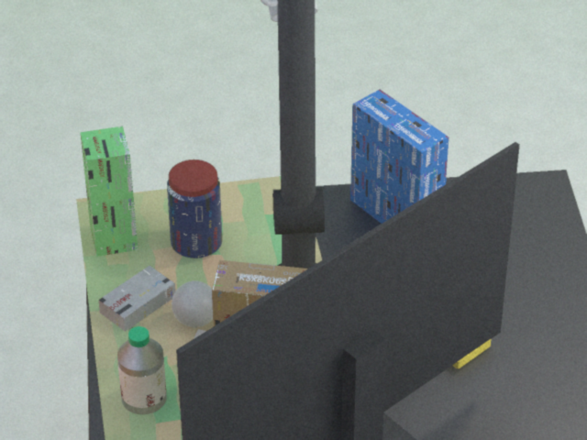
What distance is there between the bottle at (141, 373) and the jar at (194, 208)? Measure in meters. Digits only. 0.34
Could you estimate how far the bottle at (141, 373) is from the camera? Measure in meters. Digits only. 2.63
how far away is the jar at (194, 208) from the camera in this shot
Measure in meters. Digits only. 2.86
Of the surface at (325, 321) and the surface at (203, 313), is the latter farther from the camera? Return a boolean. true
